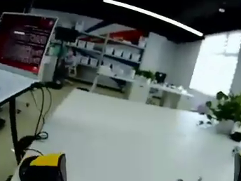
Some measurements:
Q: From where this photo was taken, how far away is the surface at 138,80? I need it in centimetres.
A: 359.8
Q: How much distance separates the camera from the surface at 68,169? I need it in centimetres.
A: 37.4
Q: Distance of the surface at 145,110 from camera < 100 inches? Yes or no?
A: Yes
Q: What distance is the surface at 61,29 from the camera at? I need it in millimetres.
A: 4012
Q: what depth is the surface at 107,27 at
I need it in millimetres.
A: 5993
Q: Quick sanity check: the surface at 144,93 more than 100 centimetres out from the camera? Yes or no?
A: Yes
